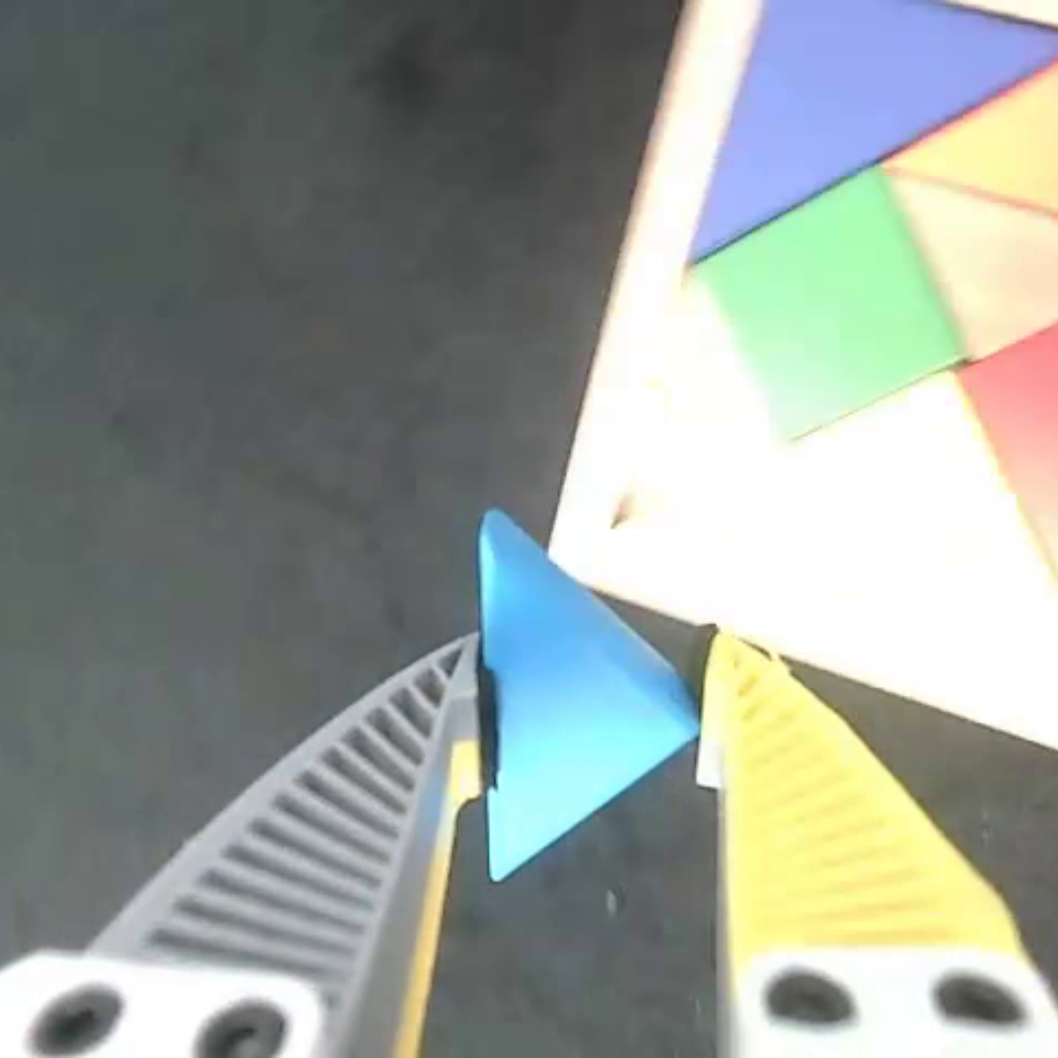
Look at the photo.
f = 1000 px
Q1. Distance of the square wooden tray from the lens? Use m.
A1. 0.188 meters

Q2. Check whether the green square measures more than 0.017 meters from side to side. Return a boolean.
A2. true

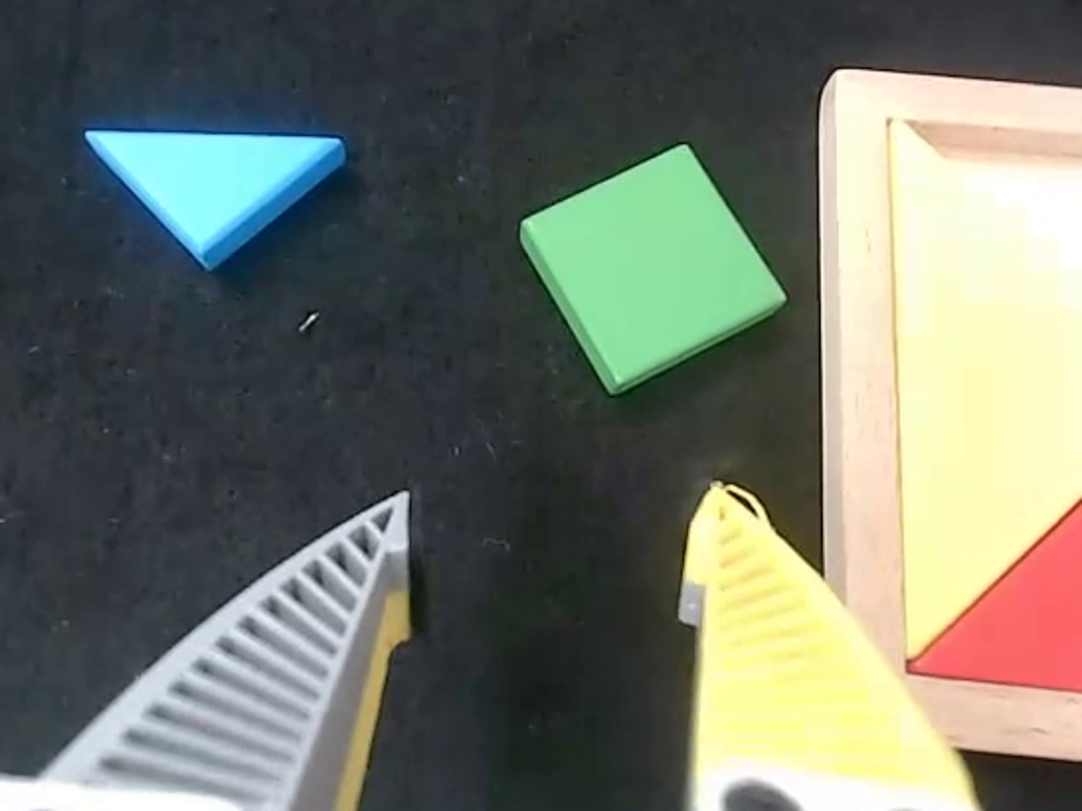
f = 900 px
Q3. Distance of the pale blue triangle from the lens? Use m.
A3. 0.163 meters

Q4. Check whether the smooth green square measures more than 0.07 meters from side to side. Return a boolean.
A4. false

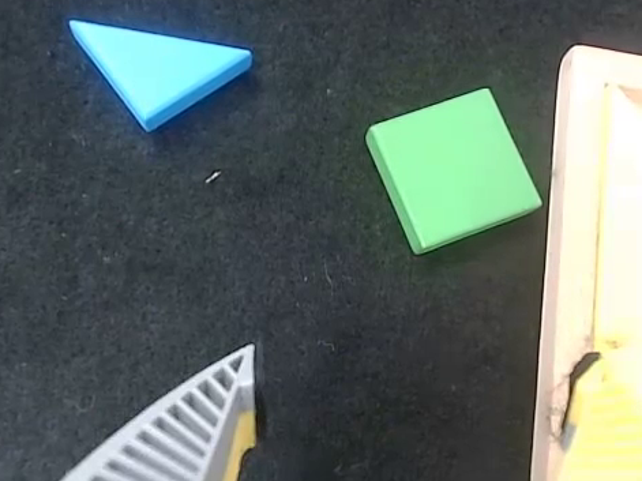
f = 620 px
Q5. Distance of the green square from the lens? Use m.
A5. 0.161 meters

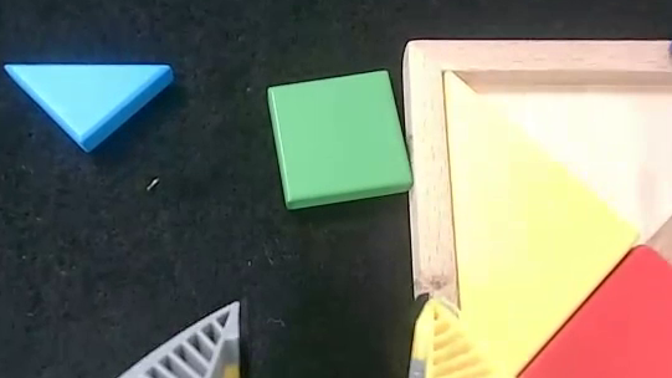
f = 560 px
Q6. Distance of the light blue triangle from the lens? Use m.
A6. 0.159 meters

